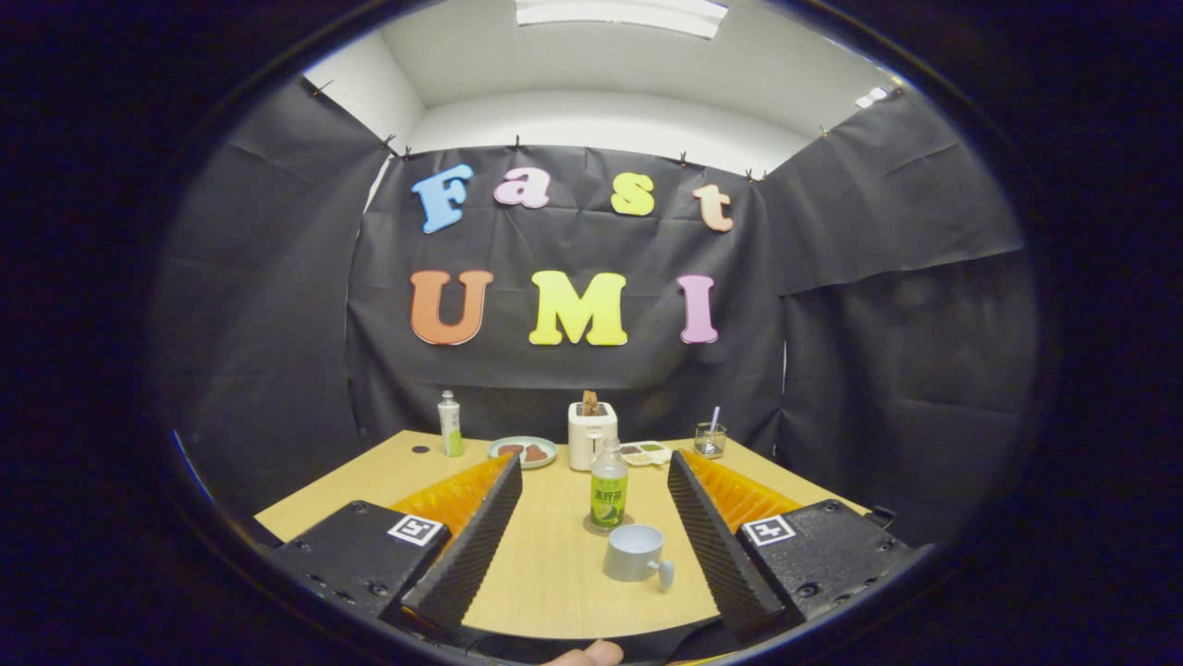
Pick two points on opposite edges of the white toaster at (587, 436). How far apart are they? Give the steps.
Real size ≈ 11.8 cm
Edges: (567, 437), (616, 435)
Size in the image = √((616 - 567)² + (437 - 435)²) = 49 px
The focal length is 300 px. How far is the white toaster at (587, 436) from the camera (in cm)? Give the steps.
Distance from the camera = focal length · real size / size in the image = 300 · 11.8 / 49 = 72.2 cm
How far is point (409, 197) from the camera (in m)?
0.900
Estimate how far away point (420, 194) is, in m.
0.913
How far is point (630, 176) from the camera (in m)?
1.087
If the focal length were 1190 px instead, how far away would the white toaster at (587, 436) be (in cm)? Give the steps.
Distance from the camera = focal length · real size / size in the image = 1190 · 11.8 / 49 = 286.6 cm
